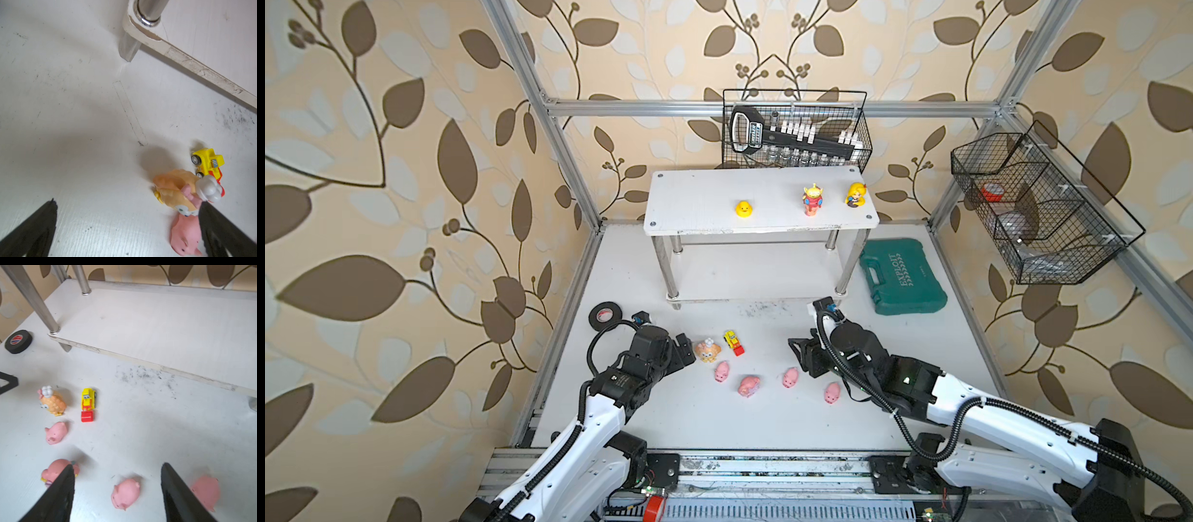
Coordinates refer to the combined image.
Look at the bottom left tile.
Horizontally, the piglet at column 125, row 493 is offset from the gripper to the right.
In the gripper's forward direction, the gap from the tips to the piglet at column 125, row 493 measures 2.8 in.
